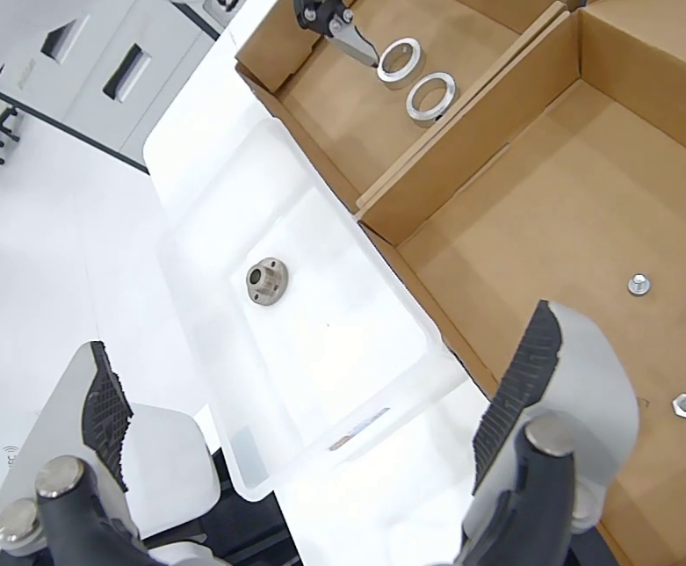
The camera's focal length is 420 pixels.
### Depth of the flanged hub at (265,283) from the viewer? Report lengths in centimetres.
Roughly 46 cm

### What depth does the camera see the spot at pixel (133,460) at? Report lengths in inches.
Roughly 17 in

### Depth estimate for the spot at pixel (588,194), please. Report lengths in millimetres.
Roughly 322 mm

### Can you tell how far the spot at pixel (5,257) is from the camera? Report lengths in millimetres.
Roughly 3292 mm

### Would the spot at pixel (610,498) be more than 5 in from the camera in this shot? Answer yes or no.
Yes

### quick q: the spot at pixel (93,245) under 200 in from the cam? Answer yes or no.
Yes

